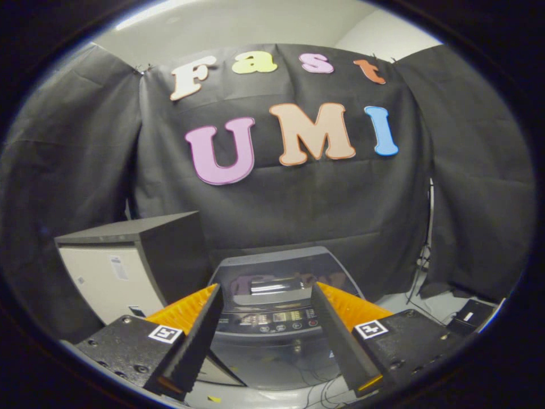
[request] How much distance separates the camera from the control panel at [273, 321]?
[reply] 27.4 cm
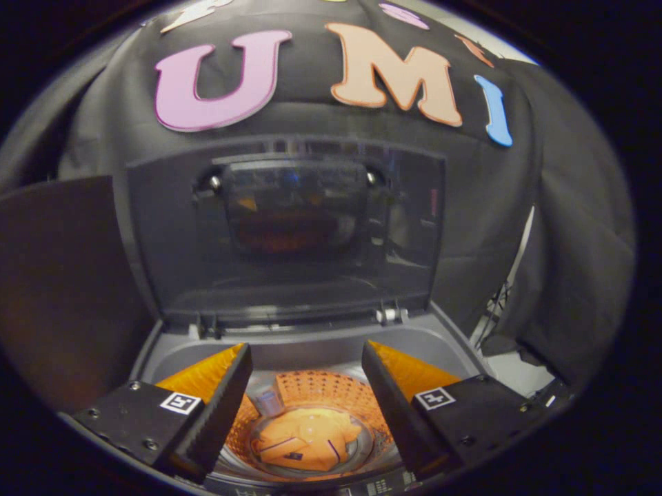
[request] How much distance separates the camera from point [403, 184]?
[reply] 23.7 cm
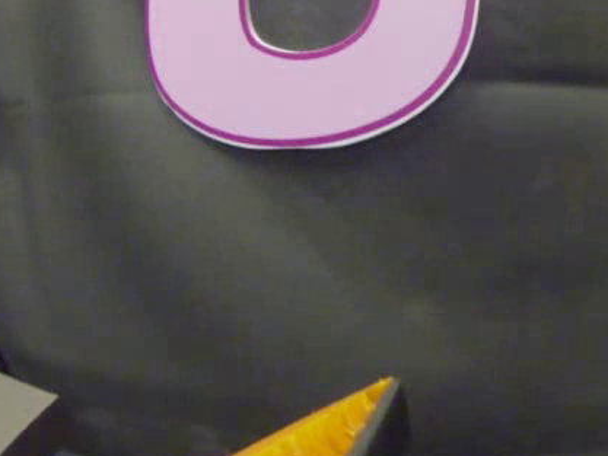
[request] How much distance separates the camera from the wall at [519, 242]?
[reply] 27.3 cm
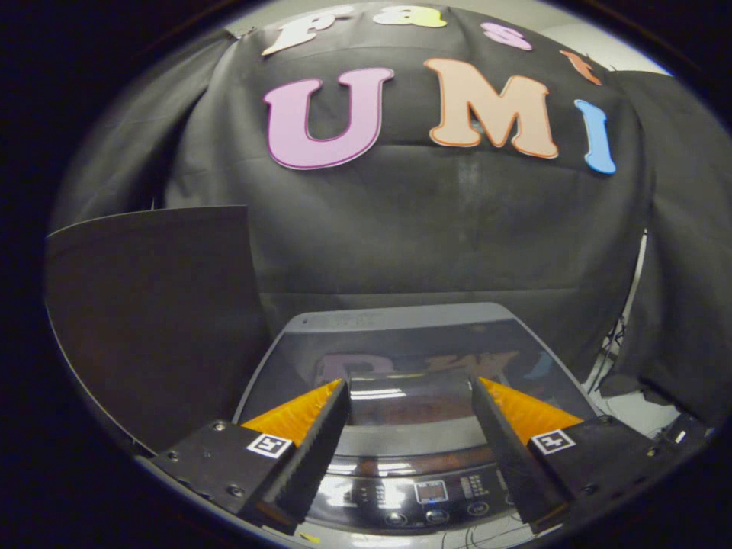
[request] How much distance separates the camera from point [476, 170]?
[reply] 44.3 cm
